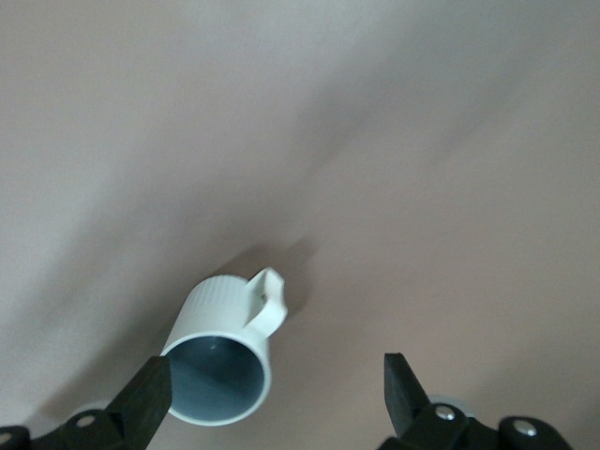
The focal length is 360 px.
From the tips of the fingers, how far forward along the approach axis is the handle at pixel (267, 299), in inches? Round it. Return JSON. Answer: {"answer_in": 4}
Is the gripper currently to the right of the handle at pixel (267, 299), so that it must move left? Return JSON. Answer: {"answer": true}
